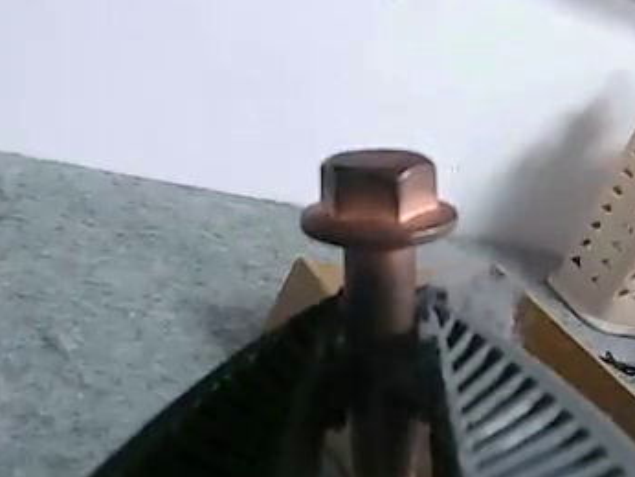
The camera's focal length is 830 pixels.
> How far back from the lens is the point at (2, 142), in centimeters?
46.8 cm
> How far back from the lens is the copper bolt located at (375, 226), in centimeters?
11.5 cm
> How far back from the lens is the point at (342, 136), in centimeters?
55.7 cm
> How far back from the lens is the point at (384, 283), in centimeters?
11.6 cm
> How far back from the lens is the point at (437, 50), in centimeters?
55.1 cm
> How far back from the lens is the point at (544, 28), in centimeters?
57.9 cm
